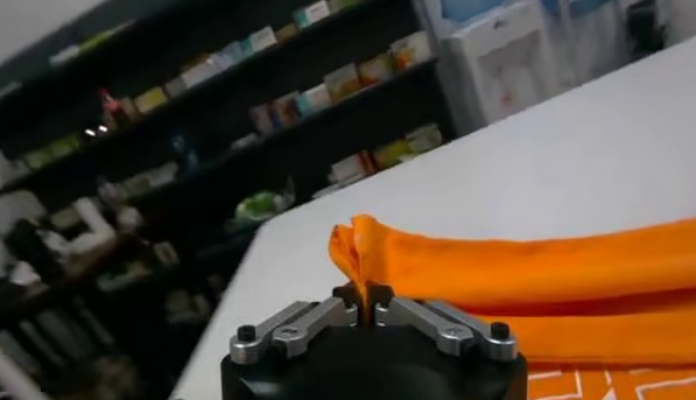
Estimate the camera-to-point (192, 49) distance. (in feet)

approximately 5.7 ft

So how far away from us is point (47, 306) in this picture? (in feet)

approximately 4.2 ft

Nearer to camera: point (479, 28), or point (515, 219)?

point (515, 219)

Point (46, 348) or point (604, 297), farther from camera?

point (46, 348)

